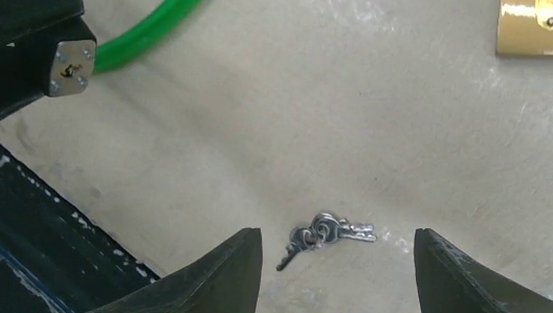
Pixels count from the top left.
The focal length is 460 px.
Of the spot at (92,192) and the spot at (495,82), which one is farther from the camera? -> the spot at (92,192)
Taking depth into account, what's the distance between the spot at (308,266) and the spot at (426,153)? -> 9.0 cm
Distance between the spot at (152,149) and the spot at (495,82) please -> 19.9 cm
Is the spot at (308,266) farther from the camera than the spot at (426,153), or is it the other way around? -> the spot at (308,266)
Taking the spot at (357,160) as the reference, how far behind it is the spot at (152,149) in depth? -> 5.6 cm
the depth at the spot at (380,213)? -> 22.9 cm
